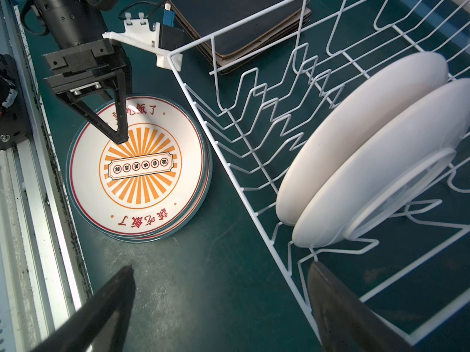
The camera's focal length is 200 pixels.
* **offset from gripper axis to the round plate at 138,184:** 12 centimeters to the left; 7 centimeters down.
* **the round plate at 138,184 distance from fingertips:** 24 centimeters.
